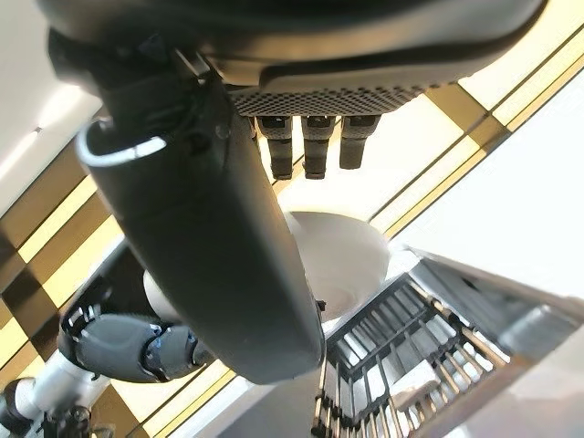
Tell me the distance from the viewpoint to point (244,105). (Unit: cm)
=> Estimated at 7.5 centimeters.
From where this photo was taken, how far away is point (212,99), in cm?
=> About 5.0 centimeters.
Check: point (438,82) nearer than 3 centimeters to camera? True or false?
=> False.
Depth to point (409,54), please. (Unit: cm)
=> It's about 4.8 centimeters away.
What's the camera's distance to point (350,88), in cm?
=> I'd say 6.4 centimeters.
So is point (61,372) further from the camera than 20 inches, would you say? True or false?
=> False.
